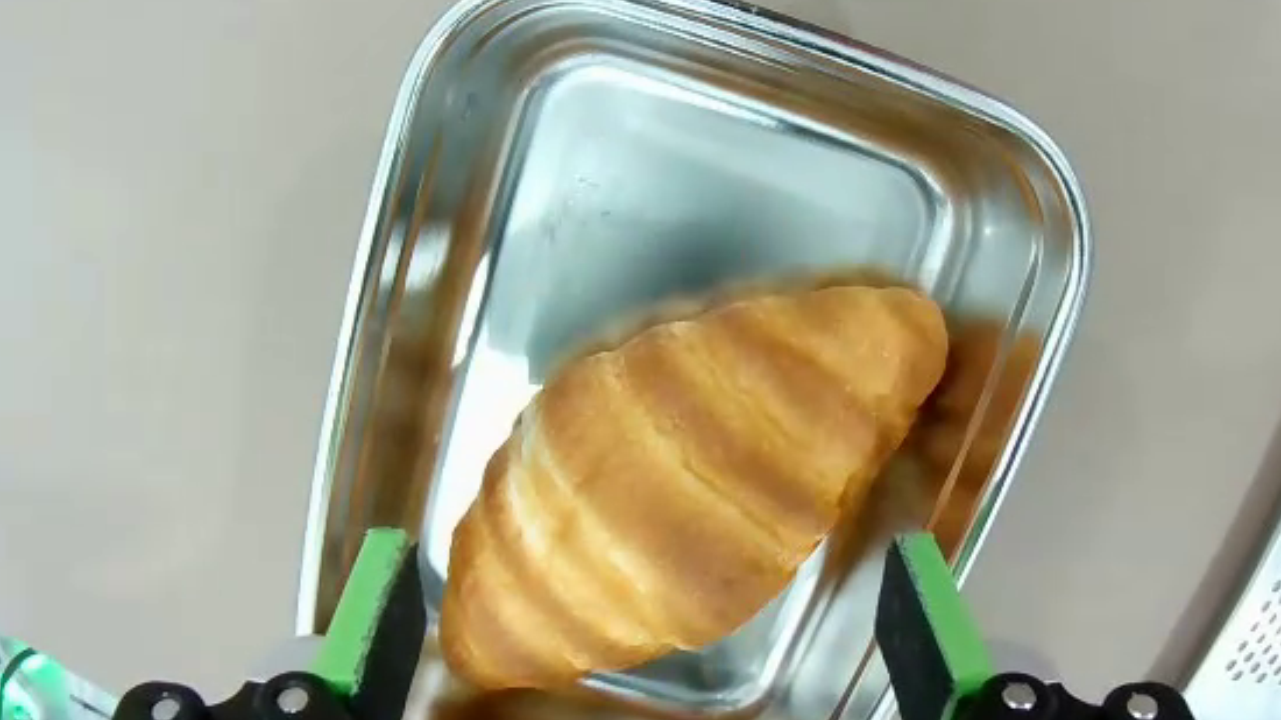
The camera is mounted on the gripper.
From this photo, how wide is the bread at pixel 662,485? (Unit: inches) 2.6 inches
